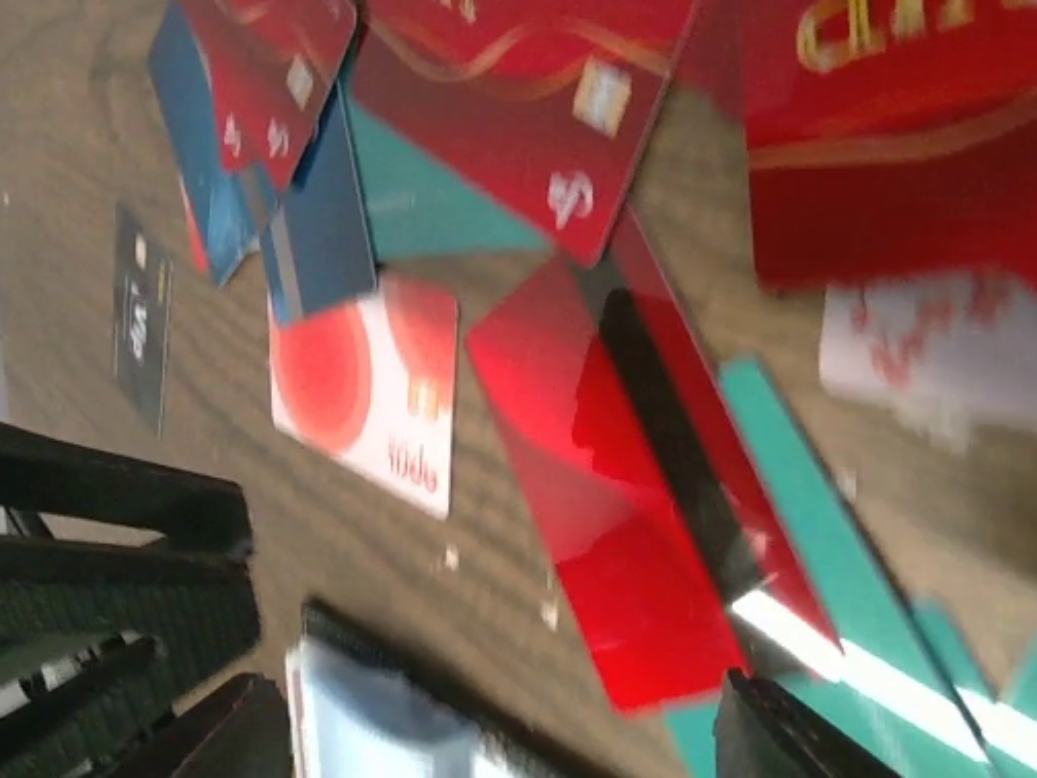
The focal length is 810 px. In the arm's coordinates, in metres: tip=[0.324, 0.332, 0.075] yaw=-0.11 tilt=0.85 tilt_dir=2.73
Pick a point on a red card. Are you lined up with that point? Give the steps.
Red card: pixel (651, 509)
Where the gripper would land, going straight down: (755, 592)
Gap right in the picture: about -0.021 m
Gap up in the picture: about 0.010 m
Picture right, in the arm's axes = (cos(yaw), sin(yaw)) = (cos(-0.11), sin(-0.11)) = (0.994, -0.110)
Picture up, in the arm's axes = (-sin(yaw), cos(yaw)) = (0.110, 0.994)
Move = gap right * picture right + gap up * picture up = -0.021 * (0.994, -0.110) + 0.010 * (0.110, 0.994) = (-0.020, 0.012) m
New position = tip + move = (0.324, 0.332) + (-0.020, 0.012) = (0.304, 0.344) m
Length of the move = sqrt((-0.020)^2 + 0.012^2) = 0.023 m
Lined up (within 0.02 m)? 0.023 >= 0.02, so no
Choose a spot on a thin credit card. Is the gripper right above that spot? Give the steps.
Thin credit card: pixel (145, 266)
Where the gripper would land, going straight down: (755, 592)
Gap right in the picture: about -0.260 m
Gap up in the picture: about 0.052 m
Picture right, in the arm's axes = (cos(yaw), sin(yaw)) = (cos(-0.11), sin(-0.11)) = (0.994, -0.110)
Picture up, in the arm's axes = (-sin(yaw), cos(yaw)) = (0.110, 0.994)
Move = gap right * picture right + gap up * picture up = -0.260 * (0.994, -0.110) + 0.052 * (0.110, 0.994) = (-0.253, 0.080) m
New position = tip + move = (0.324, 0.332) + (-0.253, 0.080) = (0.071, 0.412) m
Length of the move = sqrt((-0.253)^2 + 0.080^2) = 0.265 m
Lined up (within 0.02 m)? 0.265 >= 0.02, so no
